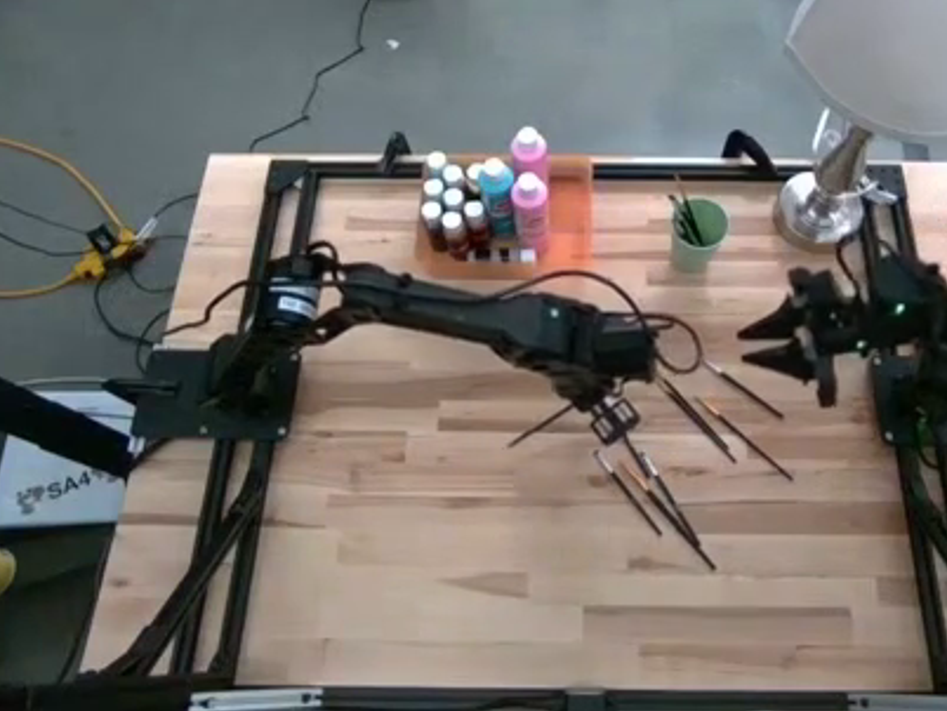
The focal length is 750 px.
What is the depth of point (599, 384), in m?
0.924
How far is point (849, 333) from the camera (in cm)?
86.4
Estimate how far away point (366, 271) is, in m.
0.700
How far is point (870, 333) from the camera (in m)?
0.859
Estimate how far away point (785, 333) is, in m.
0.933
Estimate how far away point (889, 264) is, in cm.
80.8
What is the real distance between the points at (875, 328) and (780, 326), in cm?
11.2
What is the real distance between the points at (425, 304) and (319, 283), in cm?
11.5
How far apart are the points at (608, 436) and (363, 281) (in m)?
0.356
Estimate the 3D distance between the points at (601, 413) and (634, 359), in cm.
12.9
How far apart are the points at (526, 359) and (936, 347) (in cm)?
44.8
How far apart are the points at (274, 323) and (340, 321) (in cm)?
6.3
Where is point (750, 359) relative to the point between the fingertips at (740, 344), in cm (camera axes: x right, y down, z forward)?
0.7, 1.6, -1.9
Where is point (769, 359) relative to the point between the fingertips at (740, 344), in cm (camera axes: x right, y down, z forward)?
2.7, 1.5, -2.9
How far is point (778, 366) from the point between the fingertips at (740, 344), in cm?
5.2
